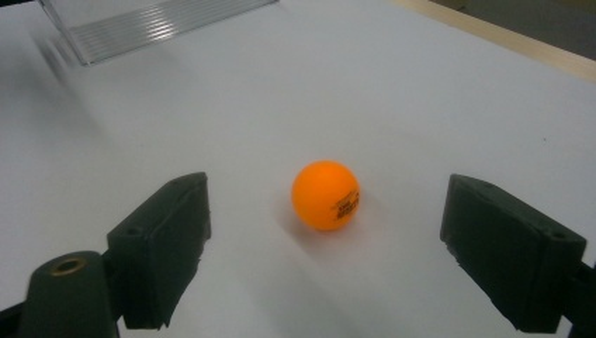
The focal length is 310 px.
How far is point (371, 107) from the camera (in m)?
0.266
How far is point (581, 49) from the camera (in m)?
1.597
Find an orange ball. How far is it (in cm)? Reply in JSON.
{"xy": [325, 189], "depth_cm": 16.4}
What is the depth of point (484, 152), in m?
0.234
